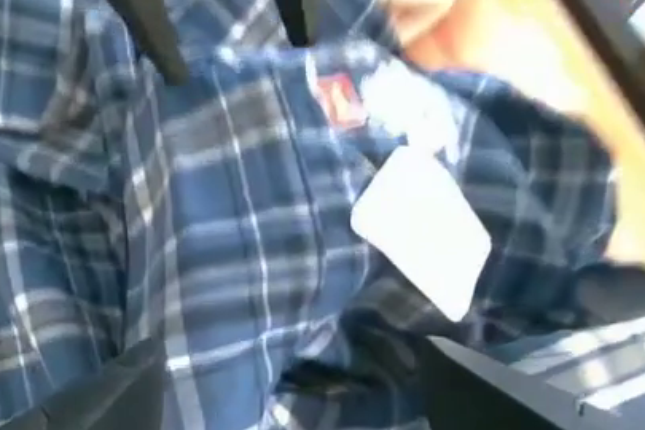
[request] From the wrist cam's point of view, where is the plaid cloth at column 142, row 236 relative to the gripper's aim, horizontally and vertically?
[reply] Left 4.2 cm; up 1.1 cm.
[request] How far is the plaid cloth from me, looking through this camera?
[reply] 15.6 cm.
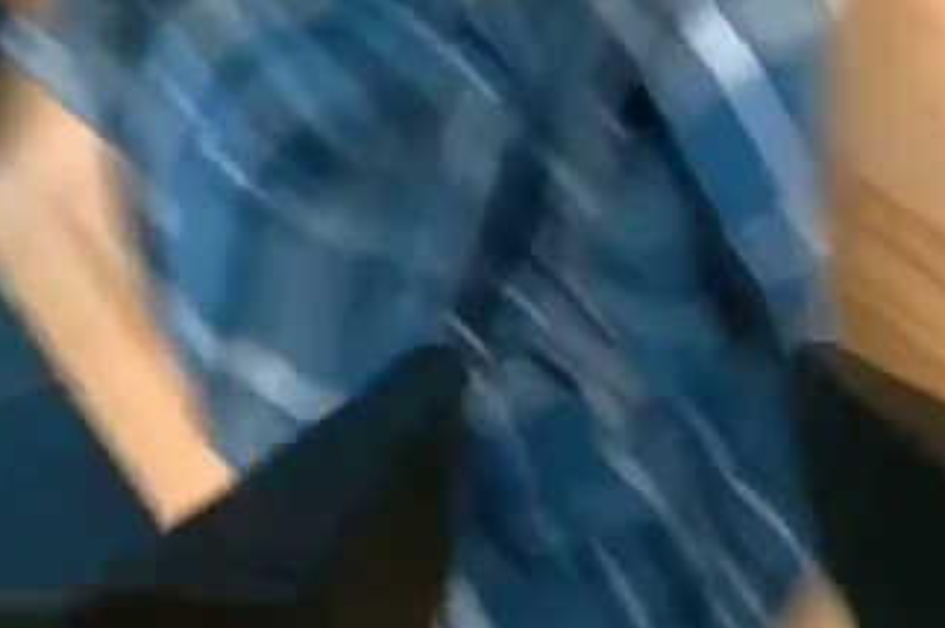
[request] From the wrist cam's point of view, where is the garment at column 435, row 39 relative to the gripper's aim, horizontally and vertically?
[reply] Left 2.9 cm; up 2.7 cm.
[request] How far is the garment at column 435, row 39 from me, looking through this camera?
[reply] 16.6 cm.
